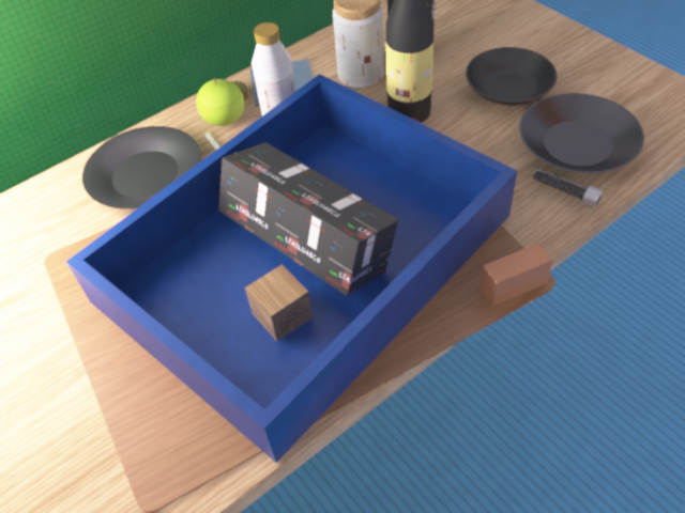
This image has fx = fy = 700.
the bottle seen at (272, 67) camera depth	0.881m
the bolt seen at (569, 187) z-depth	0.845m
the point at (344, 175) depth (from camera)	0.900m
